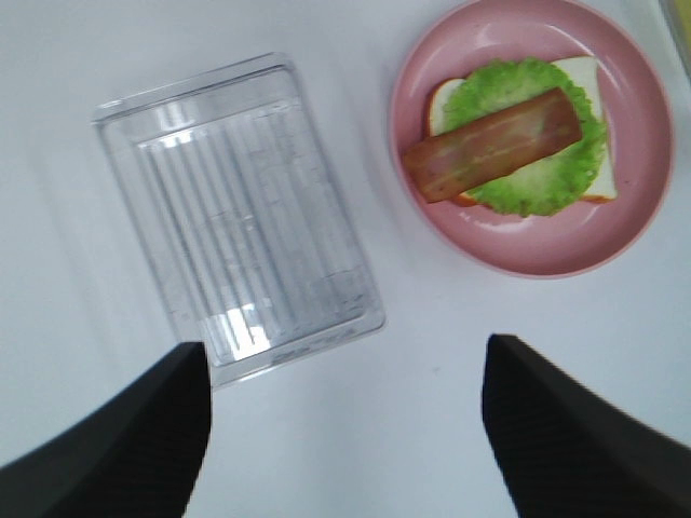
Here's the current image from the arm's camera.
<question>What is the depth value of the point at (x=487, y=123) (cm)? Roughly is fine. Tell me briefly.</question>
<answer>Depth: 37cm.</answer>
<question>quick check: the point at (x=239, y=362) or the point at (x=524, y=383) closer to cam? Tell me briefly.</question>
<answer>The point at (x=524, y=383), it seems.</answer>
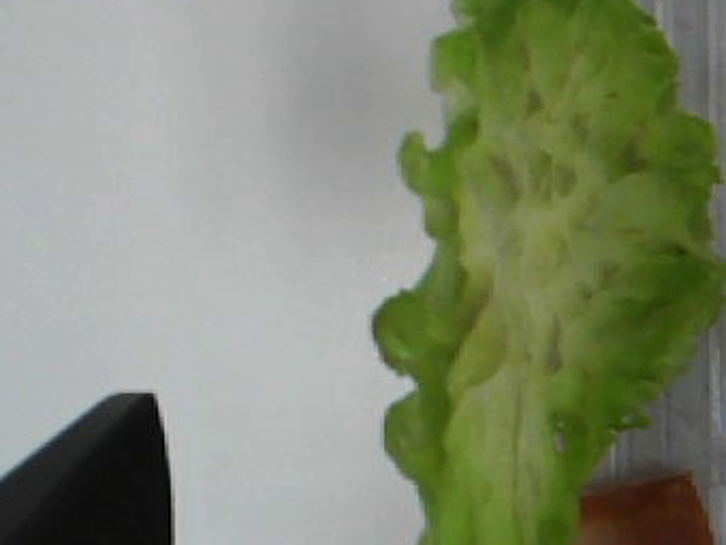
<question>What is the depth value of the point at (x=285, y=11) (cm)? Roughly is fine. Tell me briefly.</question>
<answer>Depth: 22cm.</answer>
